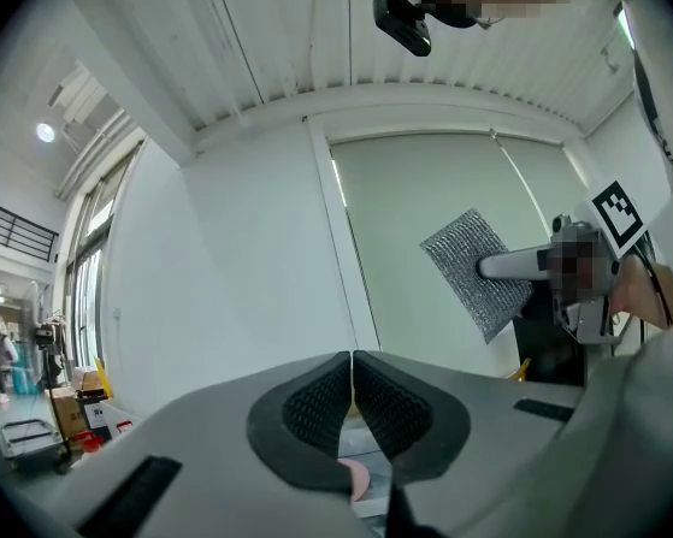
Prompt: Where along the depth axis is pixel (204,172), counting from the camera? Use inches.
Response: I'd say 43.6 in.

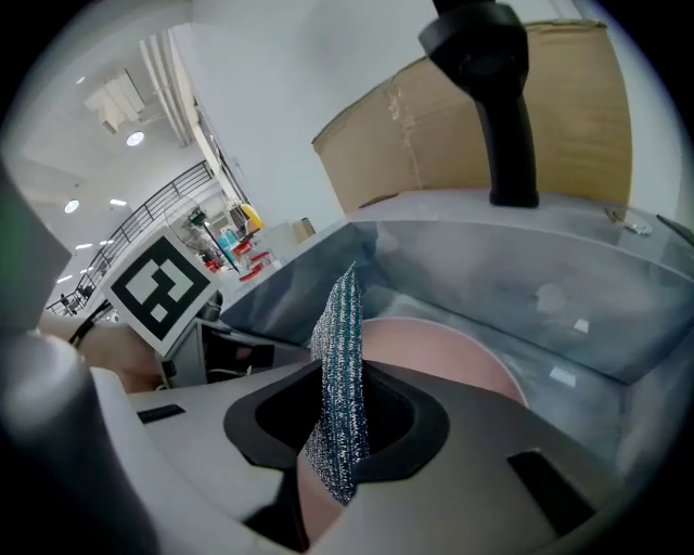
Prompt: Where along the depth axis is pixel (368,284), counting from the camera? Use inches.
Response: I'd say 11.6 in.

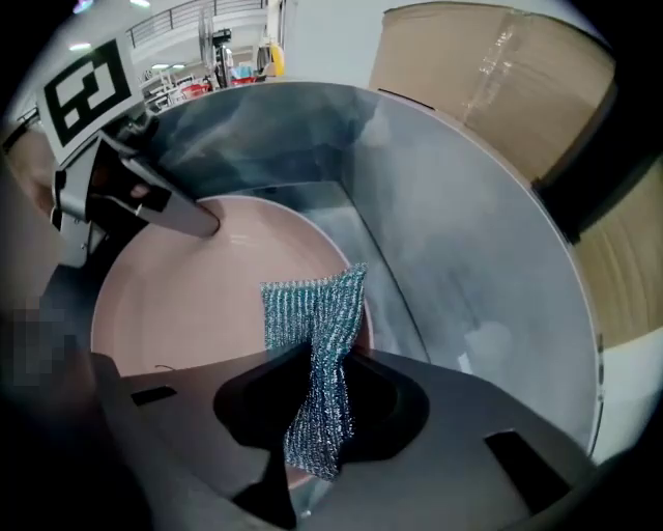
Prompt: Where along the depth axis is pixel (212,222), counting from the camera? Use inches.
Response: I'd say 5.0 in.

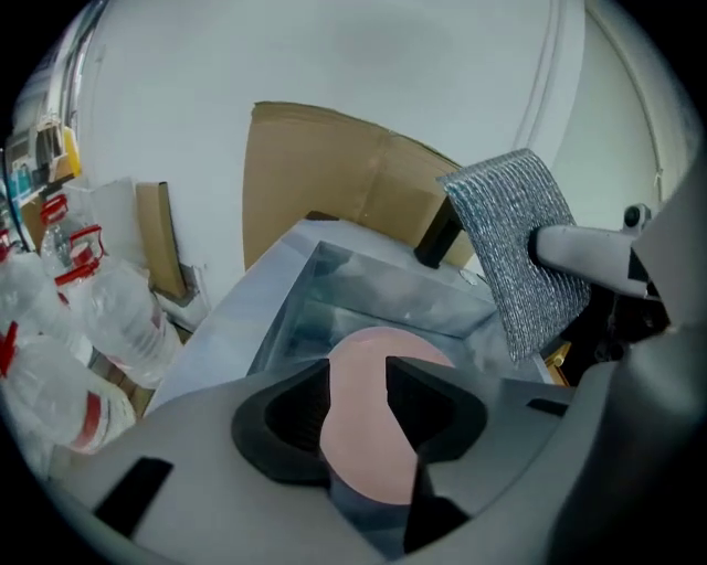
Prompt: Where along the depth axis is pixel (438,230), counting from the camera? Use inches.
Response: I'd say 10.6 in.

